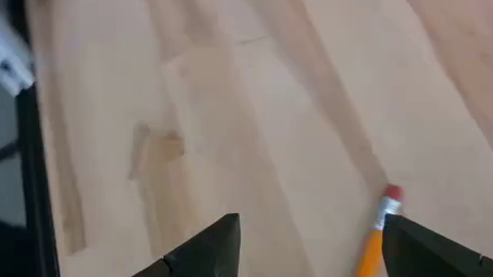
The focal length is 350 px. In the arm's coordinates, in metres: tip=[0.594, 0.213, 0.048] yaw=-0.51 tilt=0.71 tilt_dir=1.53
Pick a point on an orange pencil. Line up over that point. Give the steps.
Orange pencil: at (391, 201)
Going straight down, the gripper lands at: (346, 240)
Error right in the image ≈ 0.019 m
Error up in the image ≈ 0.017 m
Image right, in the arm's axes = (cos(yaw), sin(yaw)) = (cos(-0.51), sin(-0.51)) = (0.873, -0.488)
Image up, in the arm's axes = (-sin(yaw), cos(yaw)) = (0.488, 0.873)
Move = error right * image right + error up * image up = 0.019 * (0.873, -0.488) + 0.017 * (0.488, 0.873) = (0.025, 0.006) m
Target = tip + move = (0.594, 0.213) + (0.025, 0.006) = (0.619, 0.219) m
Length of the move = sqrt(0.025^2 + 0.006^2) = 0.026 m
Lined up before moving (within 0.02 m)? 0.026 >= 0.02, so no
